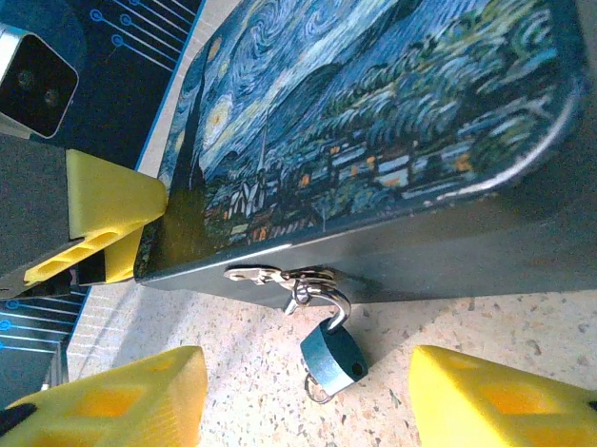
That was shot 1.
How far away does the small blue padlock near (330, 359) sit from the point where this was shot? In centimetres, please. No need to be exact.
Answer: The small blue padlock near (330, 359) sits about 13cm away.
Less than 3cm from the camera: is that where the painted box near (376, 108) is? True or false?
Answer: false
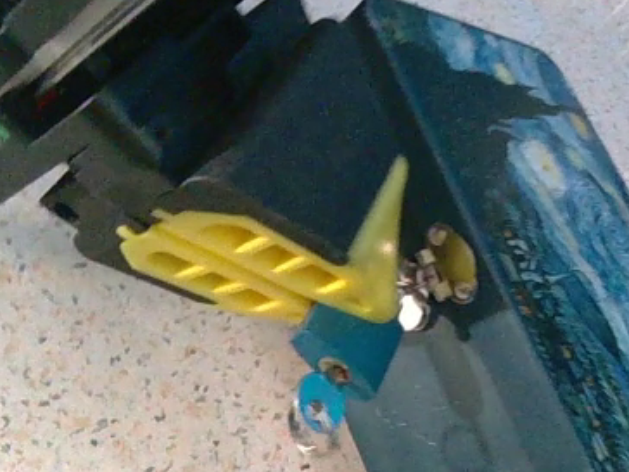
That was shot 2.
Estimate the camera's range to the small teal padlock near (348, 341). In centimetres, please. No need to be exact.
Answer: About 16cm.
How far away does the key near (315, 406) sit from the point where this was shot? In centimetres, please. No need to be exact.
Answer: Estimated at 16cm.
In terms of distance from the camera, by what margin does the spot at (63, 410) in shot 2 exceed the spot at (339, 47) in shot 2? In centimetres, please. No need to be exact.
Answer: Something like 6cm.
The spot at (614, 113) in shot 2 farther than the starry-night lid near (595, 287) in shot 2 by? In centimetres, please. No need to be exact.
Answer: Roughly 22cm.
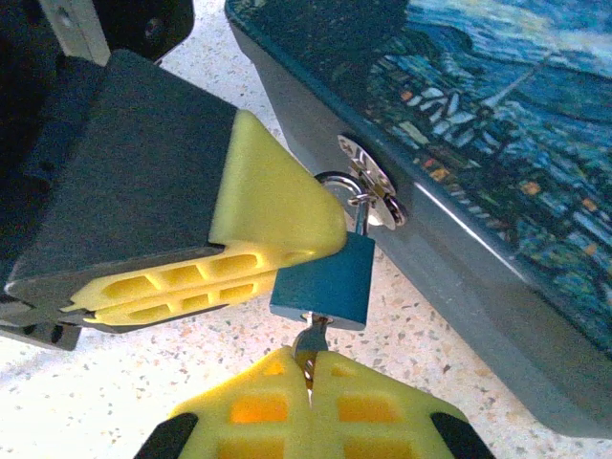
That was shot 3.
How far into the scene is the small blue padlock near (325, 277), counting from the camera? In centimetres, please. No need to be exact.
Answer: Depth: 9cm.
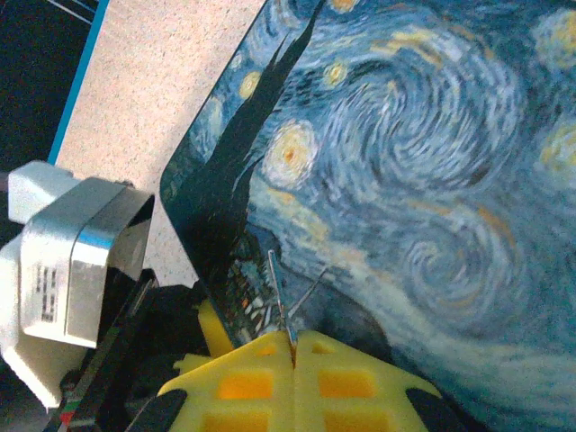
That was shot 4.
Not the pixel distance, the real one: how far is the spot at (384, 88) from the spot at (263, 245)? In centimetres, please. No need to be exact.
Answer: roughly 6cm
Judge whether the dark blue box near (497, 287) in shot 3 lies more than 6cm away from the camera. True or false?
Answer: true
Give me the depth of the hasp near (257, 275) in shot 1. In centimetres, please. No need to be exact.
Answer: 11cm from the camera.
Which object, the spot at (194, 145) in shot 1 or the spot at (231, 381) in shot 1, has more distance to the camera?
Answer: The spot at (231, 381) in shot 1 is further away.
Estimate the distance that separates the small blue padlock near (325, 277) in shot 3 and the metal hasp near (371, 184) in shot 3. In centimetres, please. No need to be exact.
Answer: ~3cm
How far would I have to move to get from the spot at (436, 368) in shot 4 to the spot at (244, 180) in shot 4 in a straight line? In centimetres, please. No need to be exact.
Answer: I'd say 9cm.
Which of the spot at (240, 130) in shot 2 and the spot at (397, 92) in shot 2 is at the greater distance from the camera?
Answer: That would be the spot at (397, 92) in shot 2.
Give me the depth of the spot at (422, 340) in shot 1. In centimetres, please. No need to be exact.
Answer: Looks like 13cm.
